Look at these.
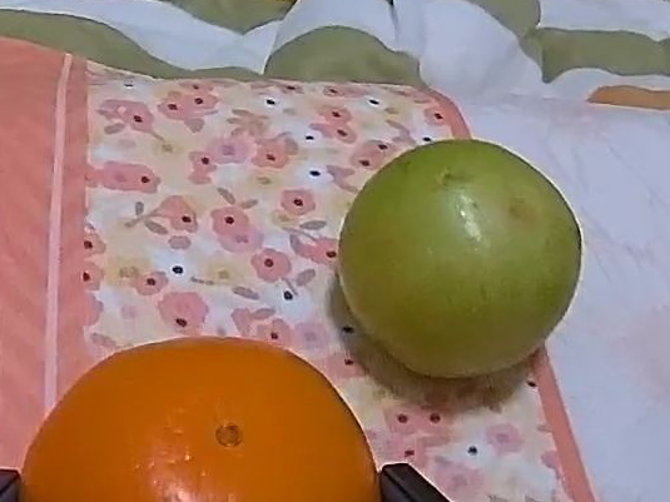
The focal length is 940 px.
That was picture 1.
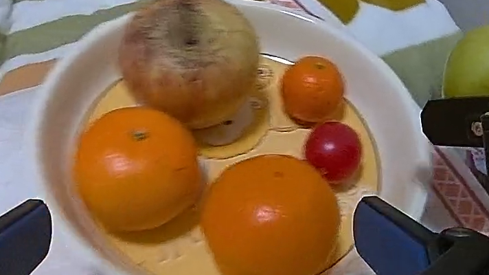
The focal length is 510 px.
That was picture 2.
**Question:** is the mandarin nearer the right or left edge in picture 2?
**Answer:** Left.

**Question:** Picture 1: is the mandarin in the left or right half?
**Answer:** Left.

